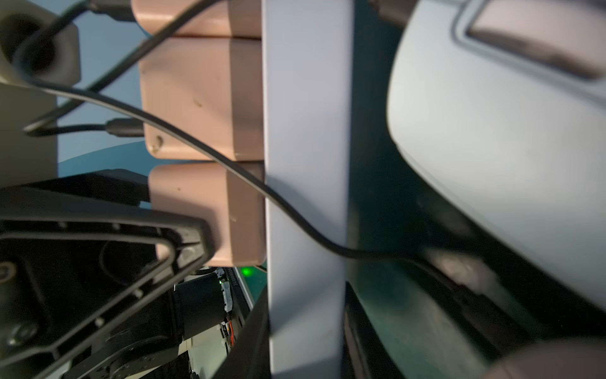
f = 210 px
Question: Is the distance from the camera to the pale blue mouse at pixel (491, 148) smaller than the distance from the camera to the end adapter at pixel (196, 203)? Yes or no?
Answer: yes

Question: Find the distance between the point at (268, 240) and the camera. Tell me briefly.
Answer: The camera is 2.8 inches from the point at (268, 240).

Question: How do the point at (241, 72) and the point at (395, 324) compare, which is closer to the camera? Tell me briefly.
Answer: Should be the point at (241, 72).

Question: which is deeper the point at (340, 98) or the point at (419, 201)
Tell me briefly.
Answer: I'd go with the point at (419, 201).

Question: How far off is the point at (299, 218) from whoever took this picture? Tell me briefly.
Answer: Close to 2.6 inches.

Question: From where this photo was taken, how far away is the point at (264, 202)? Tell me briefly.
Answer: About 3.1 inches.

